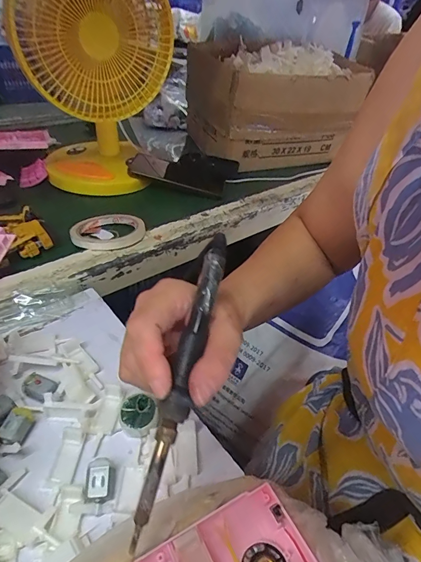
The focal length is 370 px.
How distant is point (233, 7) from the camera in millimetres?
1198

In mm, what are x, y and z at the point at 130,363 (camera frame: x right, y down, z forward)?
(-50, 52, 232)

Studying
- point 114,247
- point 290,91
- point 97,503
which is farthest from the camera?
point 290,91

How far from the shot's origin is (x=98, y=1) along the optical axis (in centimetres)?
47.7

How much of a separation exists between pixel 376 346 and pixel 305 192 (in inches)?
19.14

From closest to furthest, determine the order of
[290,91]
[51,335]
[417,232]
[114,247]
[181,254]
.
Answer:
[417,232], [51,335], [114,247], [181,254], [290,91]

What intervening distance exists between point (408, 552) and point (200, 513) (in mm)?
172

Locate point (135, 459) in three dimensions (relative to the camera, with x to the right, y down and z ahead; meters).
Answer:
(-0.059, 0.143, 0.294)

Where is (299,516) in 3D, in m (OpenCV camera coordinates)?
(0.058, 0.153, 0.240)

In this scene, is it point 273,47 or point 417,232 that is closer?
point 417,232

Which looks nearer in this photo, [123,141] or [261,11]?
[123,141]

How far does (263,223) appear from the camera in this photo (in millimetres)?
627

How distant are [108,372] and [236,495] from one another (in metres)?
0.170

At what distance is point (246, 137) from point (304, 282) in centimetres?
39.6

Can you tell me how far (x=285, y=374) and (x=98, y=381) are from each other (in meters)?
0.554

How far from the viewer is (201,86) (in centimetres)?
78.1

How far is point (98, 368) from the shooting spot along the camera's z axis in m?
0.351

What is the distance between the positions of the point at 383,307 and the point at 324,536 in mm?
151

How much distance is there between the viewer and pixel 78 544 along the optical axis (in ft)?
0.778

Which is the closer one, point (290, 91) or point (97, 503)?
point (97, 503)

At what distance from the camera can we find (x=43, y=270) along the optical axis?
435 mm

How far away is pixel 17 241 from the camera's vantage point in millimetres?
455

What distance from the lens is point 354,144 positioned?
1.012 ft
